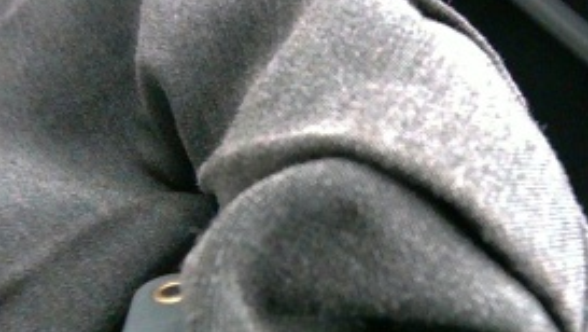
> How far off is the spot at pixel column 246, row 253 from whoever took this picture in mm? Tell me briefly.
Somewhere near 63 mm.
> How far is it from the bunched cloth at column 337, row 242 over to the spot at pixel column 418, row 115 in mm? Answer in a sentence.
They're about 21 mm apart.
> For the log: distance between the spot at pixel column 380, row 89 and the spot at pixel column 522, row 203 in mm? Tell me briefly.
Somewhere around 26 mm.
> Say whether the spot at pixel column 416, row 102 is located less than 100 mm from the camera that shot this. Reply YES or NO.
YES
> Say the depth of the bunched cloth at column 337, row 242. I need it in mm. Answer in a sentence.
It's about 63 mm away.
